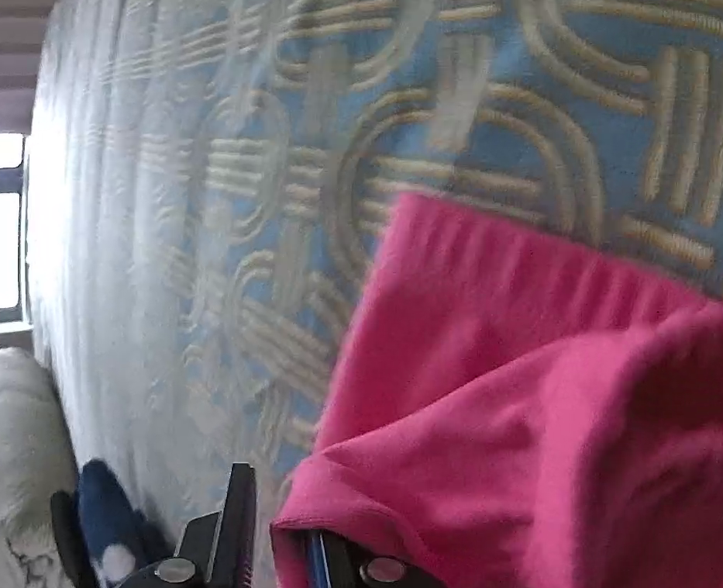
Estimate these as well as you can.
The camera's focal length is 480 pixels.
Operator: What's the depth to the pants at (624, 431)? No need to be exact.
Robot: About 3 inches
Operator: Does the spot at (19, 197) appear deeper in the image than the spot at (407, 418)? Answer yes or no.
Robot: Yes
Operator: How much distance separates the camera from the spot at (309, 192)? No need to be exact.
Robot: About 6 inches
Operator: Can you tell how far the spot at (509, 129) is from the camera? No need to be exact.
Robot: About 4 inches
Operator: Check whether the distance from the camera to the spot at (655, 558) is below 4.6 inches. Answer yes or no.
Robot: Yes
